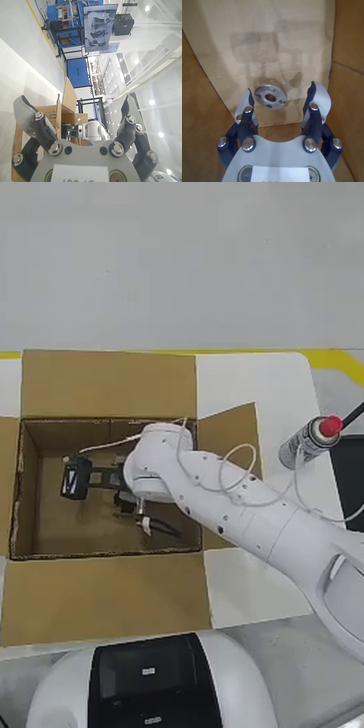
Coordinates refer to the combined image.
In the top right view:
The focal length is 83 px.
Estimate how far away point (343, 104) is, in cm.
13.4
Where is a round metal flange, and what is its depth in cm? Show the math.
Pixel: (270, 98)
Edge pixels: (255, 90), (286, 102)
Size in the image = sqrt((286 - 255)^2 + (102 - 90)^2) = 33 px
True size: about 6.1 cm
Depth = focal length * true size / size in the image = 83 * 6.1 / 33 = 15.3 cm
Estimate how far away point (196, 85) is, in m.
0.12
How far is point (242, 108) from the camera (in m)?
0.09
